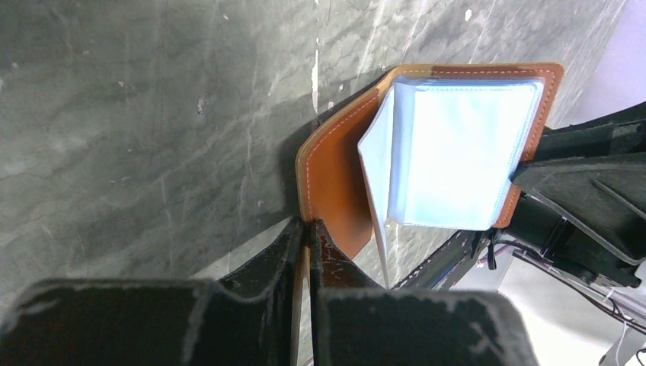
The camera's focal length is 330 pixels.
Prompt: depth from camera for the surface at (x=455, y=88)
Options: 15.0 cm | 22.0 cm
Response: 15.0 cm

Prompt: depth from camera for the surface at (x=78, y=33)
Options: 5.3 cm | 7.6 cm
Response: 7.6 cm

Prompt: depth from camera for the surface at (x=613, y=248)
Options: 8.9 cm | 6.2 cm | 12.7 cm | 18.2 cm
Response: 18.2 cm

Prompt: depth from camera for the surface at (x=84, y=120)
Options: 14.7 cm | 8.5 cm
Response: 8.5 cm

